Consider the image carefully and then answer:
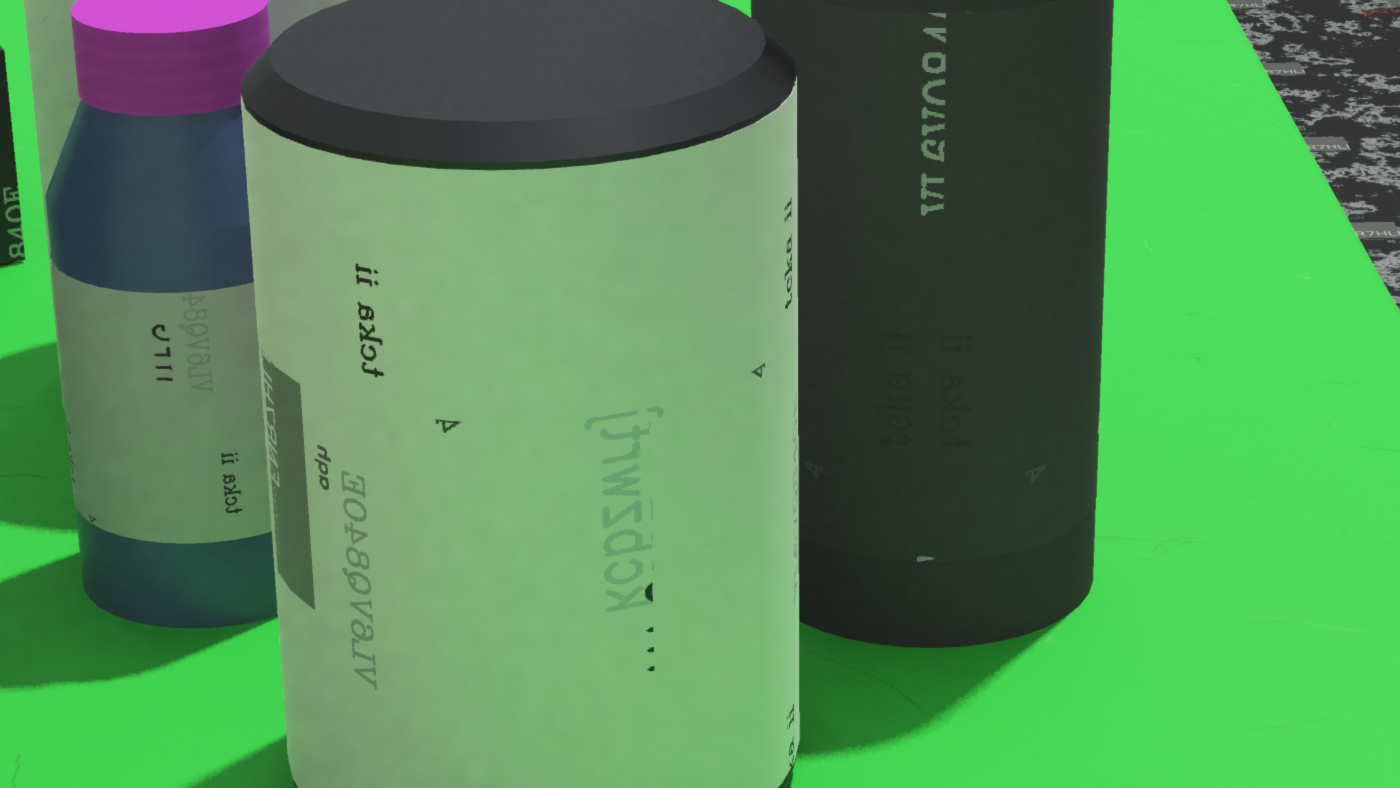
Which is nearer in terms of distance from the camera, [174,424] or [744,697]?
[744,697]

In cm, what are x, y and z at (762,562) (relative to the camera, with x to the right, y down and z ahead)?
(0.8, 2.3, 45.4)

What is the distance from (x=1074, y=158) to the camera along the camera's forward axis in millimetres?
500

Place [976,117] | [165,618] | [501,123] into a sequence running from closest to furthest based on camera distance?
1. [501,123]
2. [976,117]
3. [165,618]

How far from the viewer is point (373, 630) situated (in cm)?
44.5

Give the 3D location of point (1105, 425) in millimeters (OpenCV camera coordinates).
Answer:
(73, 6, 600)

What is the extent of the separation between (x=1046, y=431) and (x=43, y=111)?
0.191 metres

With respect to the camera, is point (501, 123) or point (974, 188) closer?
point (501, 123)

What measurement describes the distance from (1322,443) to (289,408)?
0.221m

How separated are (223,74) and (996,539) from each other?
0.138m

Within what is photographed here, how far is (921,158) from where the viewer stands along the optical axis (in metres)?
0.490

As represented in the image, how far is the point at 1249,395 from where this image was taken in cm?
61.2

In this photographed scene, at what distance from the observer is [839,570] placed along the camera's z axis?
20.52 inches

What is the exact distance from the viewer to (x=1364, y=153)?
11.638 ft

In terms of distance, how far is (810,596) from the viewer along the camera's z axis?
52.7 cm

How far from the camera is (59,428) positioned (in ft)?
1.989

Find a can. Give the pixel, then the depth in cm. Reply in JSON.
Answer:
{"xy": [530, 391], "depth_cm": 42.5}

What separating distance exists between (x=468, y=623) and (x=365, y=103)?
0.229ft
